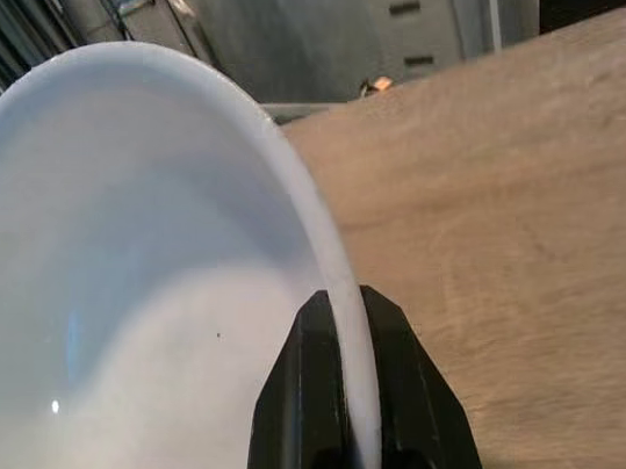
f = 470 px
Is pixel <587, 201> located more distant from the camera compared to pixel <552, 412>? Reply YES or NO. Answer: YES
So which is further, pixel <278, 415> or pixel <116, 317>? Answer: pixel <116, 317>
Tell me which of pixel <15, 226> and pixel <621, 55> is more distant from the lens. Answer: pixel <621, 55>
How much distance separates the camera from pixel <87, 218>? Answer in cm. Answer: 13.8
